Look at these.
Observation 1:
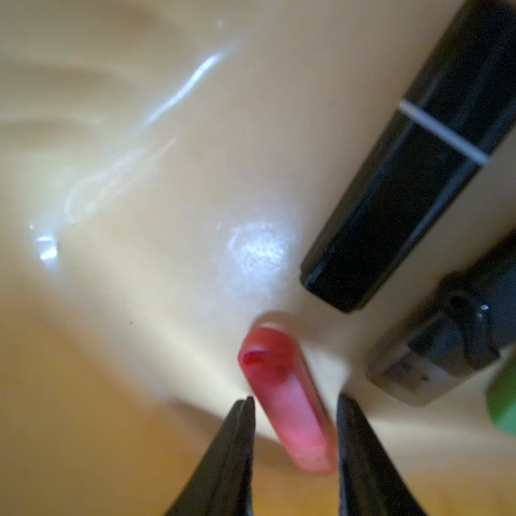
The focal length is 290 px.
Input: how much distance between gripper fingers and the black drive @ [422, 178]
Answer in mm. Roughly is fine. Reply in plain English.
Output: Roughly 78 mm.
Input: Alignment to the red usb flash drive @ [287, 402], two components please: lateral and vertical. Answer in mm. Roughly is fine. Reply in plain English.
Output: The move is 4 mm left and 14 mm up.
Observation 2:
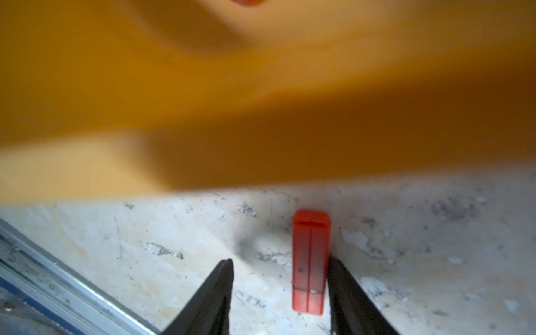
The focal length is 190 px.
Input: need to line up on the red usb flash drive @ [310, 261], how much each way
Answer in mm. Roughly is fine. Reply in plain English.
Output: Move 12 mm right and 15 mm up to align with the red usb flash drive @ [310, 261].
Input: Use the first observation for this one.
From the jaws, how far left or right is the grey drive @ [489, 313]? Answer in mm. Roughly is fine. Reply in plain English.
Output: It comes to 41 mm right.
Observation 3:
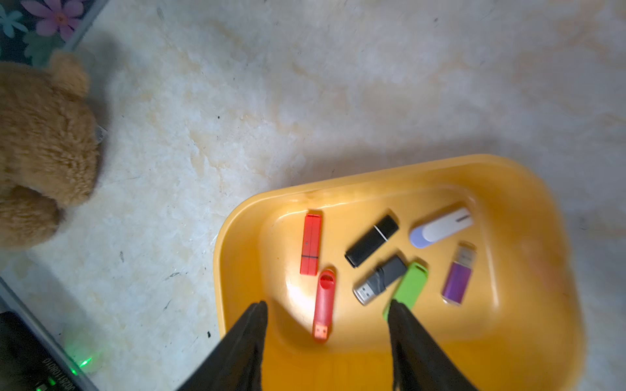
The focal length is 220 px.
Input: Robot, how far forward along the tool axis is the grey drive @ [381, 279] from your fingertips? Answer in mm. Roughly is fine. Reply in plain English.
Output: Something like 87 mm.
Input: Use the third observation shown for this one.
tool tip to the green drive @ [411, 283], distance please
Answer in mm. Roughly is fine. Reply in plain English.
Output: The gap is 134 mm.
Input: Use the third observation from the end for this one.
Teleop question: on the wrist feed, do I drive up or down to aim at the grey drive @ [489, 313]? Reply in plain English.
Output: Move the hand up.
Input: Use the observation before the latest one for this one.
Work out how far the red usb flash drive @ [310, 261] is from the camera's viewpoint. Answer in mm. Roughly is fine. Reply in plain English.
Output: 83 mm or so.
